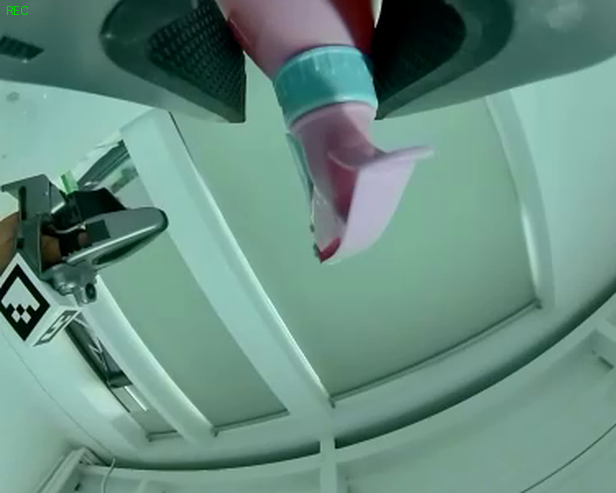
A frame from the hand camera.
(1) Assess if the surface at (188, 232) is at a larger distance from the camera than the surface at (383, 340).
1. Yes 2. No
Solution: 2
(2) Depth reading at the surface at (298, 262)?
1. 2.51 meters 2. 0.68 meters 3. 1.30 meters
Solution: 3
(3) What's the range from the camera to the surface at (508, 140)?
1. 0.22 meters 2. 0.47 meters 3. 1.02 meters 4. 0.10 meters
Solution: 3
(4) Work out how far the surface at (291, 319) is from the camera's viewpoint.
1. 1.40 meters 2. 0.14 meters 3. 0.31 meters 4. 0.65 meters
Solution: 1
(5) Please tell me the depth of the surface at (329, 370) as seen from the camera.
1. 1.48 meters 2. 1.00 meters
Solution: 1
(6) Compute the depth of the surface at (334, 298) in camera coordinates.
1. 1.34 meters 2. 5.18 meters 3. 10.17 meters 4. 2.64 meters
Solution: 1
